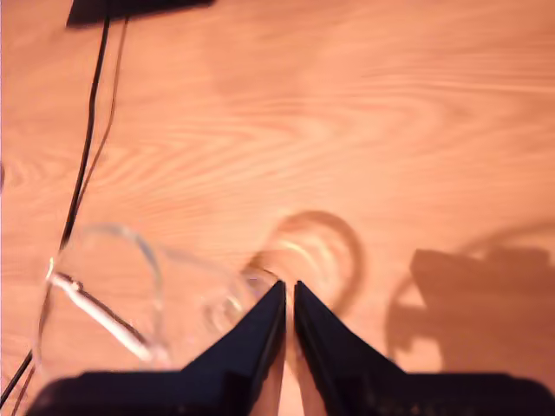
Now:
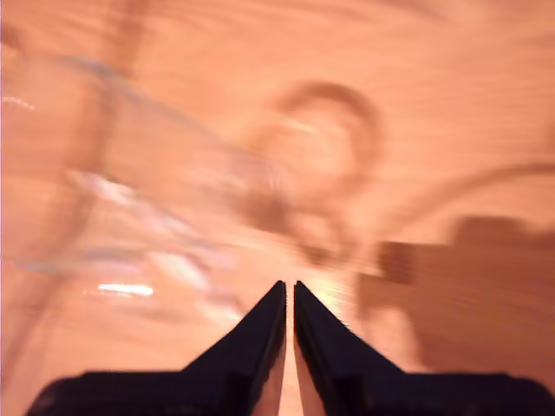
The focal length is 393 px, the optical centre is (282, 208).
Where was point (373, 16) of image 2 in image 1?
[260, 136]
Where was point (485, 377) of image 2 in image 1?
on the gripper
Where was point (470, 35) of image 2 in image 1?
[321, 144]
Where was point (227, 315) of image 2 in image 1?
hidden
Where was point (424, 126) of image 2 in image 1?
[297, 208]
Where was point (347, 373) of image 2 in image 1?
on the gripper
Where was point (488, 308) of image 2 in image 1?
hidden
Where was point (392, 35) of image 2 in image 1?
[273, 147]
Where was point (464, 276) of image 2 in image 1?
hidden
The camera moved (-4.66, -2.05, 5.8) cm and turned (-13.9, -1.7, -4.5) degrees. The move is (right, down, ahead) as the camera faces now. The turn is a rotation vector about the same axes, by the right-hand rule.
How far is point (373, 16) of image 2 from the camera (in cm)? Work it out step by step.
In image 1: (260, 136)
Lens distortion: small
Without the rotation = (260, 136) rotated by (13.9, 1.7, 4.5) degrees = (281, 30)
Disparity in x = 281 - 373 = -92 px
Pixels from centre = 281 - 282 = -1 px
Depth = (focal length · move right - pixels from centre · move ahead) / disparity = (393 · (-4.66) - (-1) · 5.8) / (-92) = (-1831.38 - (-5.8)) / (-92) = -1825.58 / (-92) = 19.8 cm
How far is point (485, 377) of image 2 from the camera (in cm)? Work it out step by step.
In image 1: it moves with the camera, so can't triangulate
Estimated depth ≈ 5.6 cm
